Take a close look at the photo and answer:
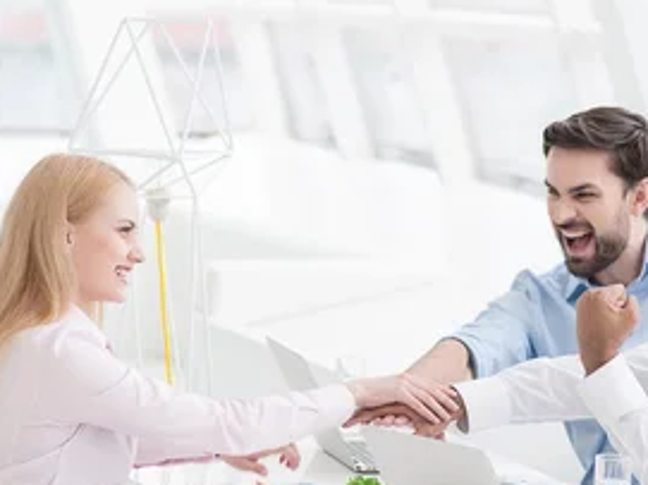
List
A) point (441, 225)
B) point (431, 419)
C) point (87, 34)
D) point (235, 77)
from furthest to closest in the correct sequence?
1. point (235, 77)
2. point (87, 34)
3. point (441, 225)
4. point (431, 419)

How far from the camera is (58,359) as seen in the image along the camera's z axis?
2.99 metres

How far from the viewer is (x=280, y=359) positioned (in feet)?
12.1

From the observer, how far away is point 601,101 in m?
7.07

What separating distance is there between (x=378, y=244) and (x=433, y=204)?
1.03 metres

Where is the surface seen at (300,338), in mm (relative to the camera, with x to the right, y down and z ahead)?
(-63, 252, 5565)

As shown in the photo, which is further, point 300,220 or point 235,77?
point 235,77

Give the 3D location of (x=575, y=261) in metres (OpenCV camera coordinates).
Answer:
(0.43, 0.03, 3.65)

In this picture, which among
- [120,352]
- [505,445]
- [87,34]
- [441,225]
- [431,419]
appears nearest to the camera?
[431,419]

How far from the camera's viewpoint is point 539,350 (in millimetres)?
3857

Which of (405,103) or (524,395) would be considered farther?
(405,103)

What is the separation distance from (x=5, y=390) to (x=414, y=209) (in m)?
4.84

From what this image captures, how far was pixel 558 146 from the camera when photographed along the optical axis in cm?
365

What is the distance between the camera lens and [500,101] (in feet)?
26.9

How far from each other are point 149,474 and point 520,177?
16.5 feet

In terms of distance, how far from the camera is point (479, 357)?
3692 millimetres

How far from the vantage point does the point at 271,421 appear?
314 cm

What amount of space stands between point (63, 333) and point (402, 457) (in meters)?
0.53

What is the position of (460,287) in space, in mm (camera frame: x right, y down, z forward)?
(391, 130, 6054)

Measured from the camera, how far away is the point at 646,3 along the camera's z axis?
5154 millimetres

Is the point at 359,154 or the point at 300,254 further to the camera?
the point at 359,154

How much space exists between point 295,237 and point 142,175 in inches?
68.5

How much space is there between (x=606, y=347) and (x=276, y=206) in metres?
4.69
